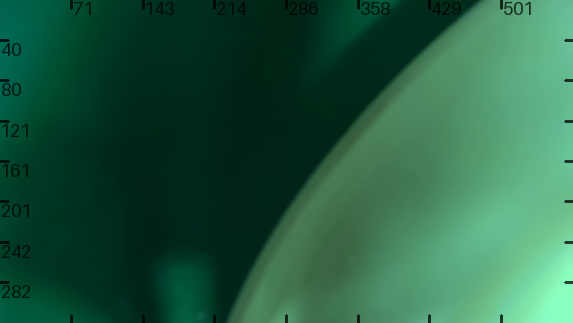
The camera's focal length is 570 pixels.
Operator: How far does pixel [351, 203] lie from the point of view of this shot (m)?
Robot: Roughly 0.093 metres from the viewpoint.
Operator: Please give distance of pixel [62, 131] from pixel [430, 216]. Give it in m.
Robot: Around 0.060 metres.
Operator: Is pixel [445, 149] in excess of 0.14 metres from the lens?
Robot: no
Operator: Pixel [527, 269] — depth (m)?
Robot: Roughly 0.096 metres from the viewpoint.
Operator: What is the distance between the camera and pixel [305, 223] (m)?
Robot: 0.093 metres, roughly.
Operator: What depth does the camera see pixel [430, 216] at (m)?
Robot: Somewhere near 0.093 metres.
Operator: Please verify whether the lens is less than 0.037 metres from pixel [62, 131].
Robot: no
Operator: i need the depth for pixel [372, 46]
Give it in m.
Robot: Estimated at 0.087 metres.
